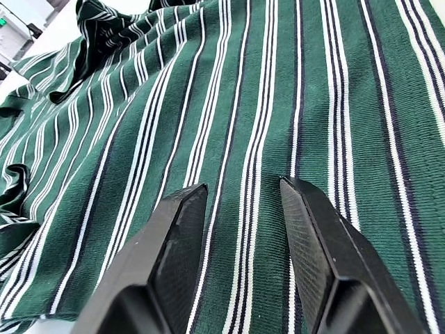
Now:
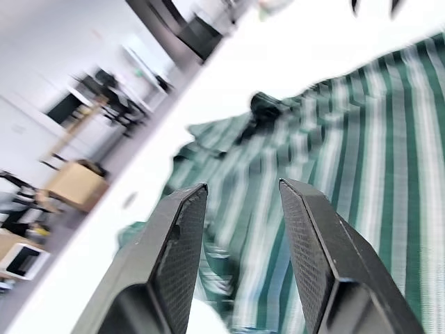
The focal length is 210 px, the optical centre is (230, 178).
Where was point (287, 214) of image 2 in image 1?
on the gripper
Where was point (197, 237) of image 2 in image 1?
on the gripper
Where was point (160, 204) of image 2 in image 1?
on the gripper
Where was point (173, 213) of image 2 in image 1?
on the gripper
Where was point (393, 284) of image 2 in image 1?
on the gripper
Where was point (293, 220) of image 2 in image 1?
on the gripper
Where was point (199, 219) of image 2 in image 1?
on the gripper
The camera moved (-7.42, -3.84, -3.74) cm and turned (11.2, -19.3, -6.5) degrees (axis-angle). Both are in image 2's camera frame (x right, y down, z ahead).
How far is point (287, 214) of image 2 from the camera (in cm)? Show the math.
Match in image 1: it moves with the camera, so can't triangulate
Depth: about 9.4 cm
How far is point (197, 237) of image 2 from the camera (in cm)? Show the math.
Match in image 1: it moves with the camera, so can't triangulate
Depth: about 8.4 cm
